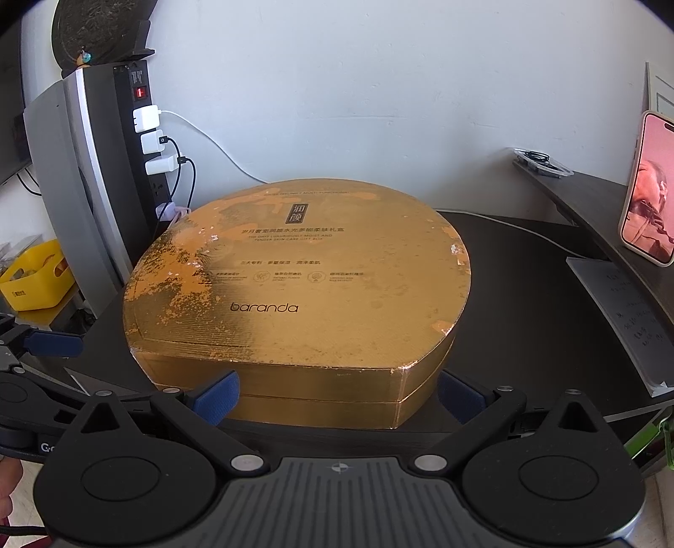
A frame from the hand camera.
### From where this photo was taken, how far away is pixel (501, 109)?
45.0 cm.

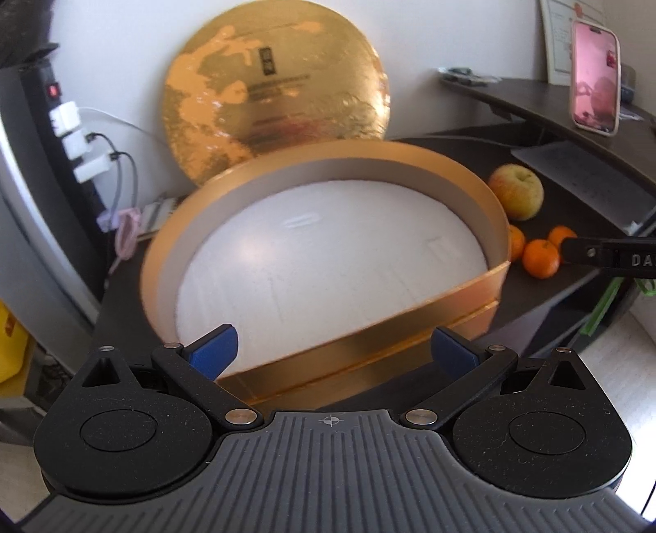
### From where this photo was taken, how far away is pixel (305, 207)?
41.1 cm.

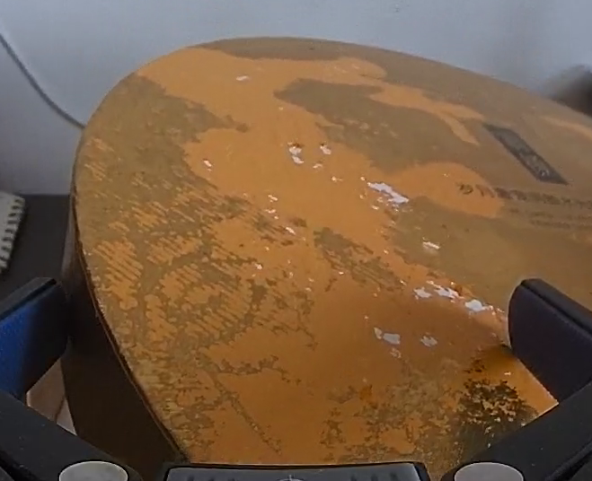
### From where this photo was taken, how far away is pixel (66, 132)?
55.7 cm.

